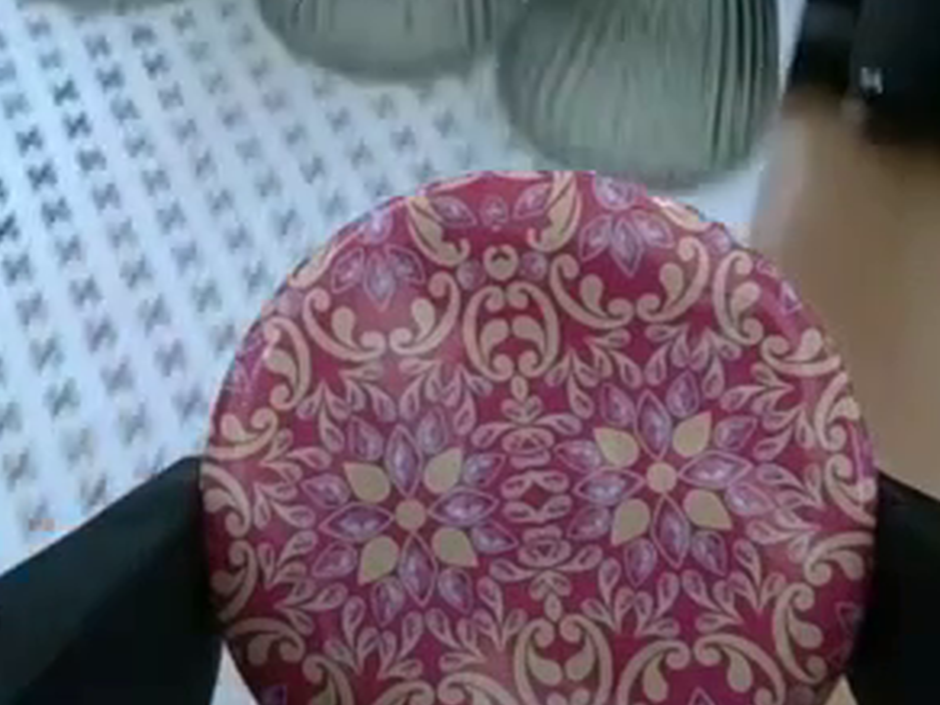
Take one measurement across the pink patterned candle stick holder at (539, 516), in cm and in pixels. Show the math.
Physical size ≈ 5.9 cm
Edge pixels: (207, 513), (874, 513)
Size in the image = 874 - 207 = 667 px
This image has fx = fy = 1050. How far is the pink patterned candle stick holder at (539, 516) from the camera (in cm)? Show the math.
Depth = focal length × physical size / size in the image = 1050 × 5.9 / 667 = 9.3 cm
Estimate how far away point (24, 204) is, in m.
0.228
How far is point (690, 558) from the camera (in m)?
0.091
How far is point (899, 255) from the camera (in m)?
0.423
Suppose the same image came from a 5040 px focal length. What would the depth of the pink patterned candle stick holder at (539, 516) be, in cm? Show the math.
Depth = focal length × physical size / size in the image = 5040 × 5.9 / 667 = 44.6 cm
